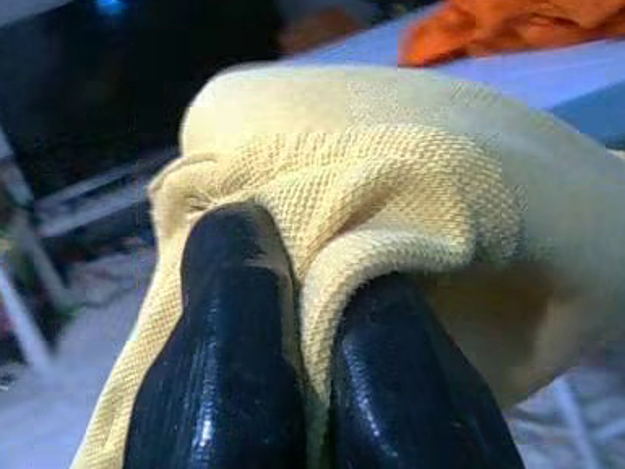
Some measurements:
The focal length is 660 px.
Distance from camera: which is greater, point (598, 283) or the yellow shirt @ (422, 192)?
Point (598, 283)

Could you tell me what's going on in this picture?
Two shiny black gripper fingers are holding a pale yellow piece of fabric that has both a smooth part and a textured part. Behind it, the room is blurry, with a bright orange item on a pale surface at the upper right and a dark area at the upper left.

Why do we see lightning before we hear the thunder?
Light travels much faster than sound, so the flash reaches us first.

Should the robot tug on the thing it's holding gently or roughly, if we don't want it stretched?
Gently

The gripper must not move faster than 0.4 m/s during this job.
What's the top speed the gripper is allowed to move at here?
0.4 m/s

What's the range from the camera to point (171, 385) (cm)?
Roughly 6.1 centimetres

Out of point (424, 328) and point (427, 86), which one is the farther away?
Point (427, 86)

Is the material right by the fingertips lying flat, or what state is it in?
Bunched up and creased

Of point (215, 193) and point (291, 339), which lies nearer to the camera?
Point (291, 339)

